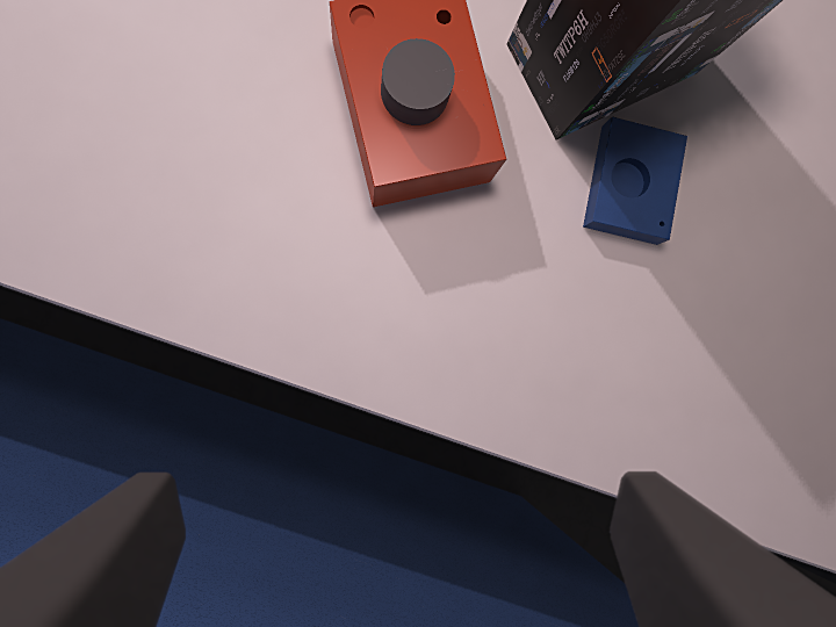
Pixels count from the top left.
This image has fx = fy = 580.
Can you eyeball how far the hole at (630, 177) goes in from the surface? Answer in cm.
about 1 cm
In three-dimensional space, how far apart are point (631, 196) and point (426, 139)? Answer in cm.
about 17 cm
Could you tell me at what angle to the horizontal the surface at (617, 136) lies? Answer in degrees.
about 0 deg
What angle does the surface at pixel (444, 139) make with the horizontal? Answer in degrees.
about 0 deg
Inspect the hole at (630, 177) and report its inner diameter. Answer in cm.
about 3 cm
